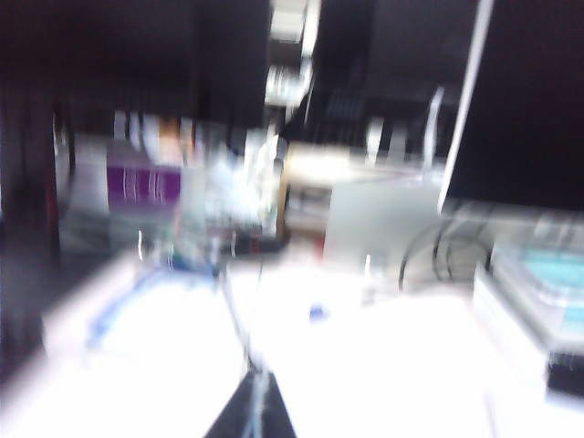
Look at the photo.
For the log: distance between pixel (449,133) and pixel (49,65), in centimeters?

61.7 cm

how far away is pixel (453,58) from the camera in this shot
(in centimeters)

67.6 cm

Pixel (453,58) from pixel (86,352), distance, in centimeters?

66.2 cm

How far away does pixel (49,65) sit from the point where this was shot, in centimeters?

42.0 cm

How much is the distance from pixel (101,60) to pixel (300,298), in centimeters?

37.5 cm

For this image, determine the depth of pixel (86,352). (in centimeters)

42.5 cm

